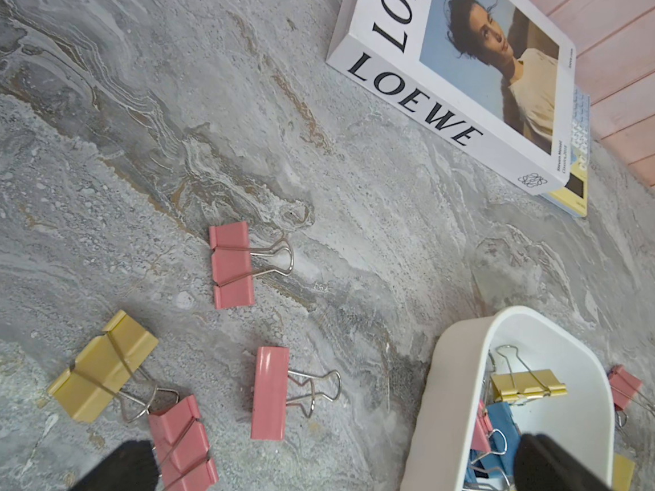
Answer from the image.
The estimated distance from the yellow clip located at (84,400) to the pink clip located at (179,433) is 51 mm.
Looking through the camera, the pink clip located at (179,433) is about 213 mm away.
The yellow clip located at (84,400) has a width of 29 mm.
